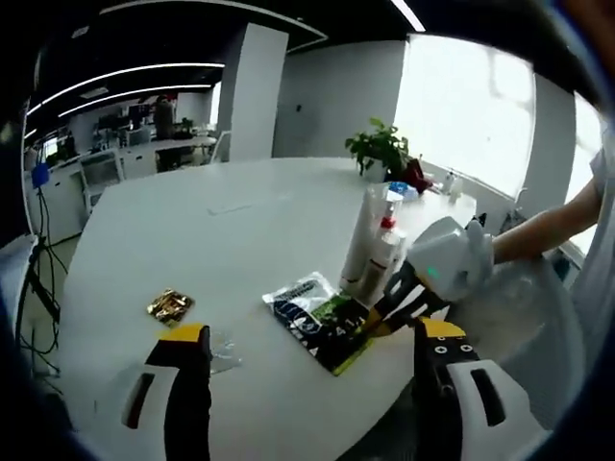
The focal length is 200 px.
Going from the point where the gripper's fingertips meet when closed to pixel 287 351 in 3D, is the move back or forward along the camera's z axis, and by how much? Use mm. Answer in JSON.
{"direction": "forward", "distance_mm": 102}

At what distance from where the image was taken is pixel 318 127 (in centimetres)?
293.0

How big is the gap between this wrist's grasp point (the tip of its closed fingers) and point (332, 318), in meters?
0.176

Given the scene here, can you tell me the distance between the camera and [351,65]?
221.3 cm

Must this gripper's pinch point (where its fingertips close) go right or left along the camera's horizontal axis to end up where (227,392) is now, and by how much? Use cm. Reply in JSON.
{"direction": "left", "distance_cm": 9.3}

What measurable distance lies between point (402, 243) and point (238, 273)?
0.273 meters

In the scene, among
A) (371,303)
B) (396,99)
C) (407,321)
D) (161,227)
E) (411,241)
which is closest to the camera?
(407,321)

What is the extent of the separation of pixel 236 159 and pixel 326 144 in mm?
1368

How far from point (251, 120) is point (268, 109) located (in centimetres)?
33.2

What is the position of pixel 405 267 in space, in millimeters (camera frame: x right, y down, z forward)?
(113, 45, 226)

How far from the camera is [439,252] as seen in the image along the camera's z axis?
0.150 meters

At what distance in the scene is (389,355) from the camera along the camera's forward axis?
0.747 ft

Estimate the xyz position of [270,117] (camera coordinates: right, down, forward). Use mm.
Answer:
(-619, -1694, 2686)

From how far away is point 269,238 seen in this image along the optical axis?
0.446 meters

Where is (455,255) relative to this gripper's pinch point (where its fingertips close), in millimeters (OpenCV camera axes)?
(124, -29, 14)

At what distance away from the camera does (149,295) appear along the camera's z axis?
0.244 m

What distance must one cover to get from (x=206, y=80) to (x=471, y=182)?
21.392 feet

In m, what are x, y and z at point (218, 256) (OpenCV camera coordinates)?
(-0.180, 0.051, 0.364)

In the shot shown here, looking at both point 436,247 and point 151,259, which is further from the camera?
point 151,259

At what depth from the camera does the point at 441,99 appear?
1664mm

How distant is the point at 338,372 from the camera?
8.06 inches

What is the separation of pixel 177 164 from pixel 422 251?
147.37 inches

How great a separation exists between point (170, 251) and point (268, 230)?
0.233 metres

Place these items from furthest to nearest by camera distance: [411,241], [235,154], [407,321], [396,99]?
1. [235,154]
2. [396,99]
3. [411,241]
4. [407,321]

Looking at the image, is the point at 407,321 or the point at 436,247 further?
the point at 407,321

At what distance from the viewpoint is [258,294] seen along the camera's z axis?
304 mm

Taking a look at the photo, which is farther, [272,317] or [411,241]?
[411,241]
